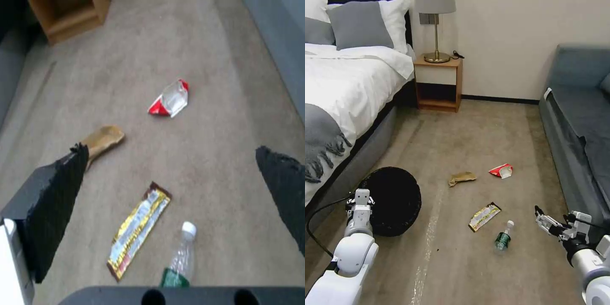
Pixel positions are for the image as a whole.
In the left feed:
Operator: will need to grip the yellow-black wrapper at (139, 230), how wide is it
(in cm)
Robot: 7.6 cm
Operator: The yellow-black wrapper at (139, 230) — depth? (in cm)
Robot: 53.1 cm
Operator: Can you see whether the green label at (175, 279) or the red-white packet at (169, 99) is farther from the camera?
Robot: The red-white packet
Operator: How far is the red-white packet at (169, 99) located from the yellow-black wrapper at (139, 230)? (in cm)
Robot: 35.6 cm
